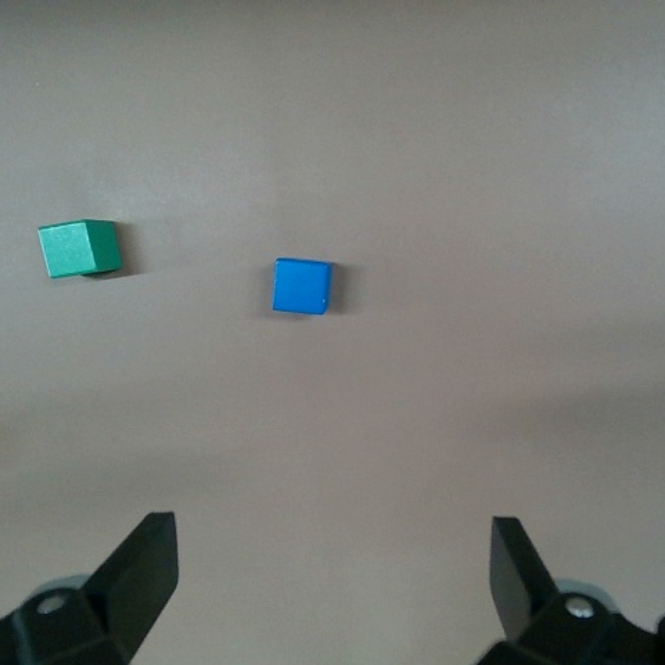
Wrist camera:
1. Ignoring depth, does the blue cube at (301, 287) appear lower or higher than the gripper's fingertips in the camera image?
higher
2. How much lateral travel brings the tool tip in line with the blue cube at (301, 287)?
left by 5.6 centimetres
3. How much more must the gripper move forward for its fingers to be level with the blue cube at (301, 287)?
35.7 centimetres
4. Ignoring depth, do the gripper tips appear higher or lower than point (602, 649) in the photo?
higher
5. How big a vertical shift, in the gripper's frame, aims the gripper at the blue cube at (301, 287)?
up by 6.4 centimetres
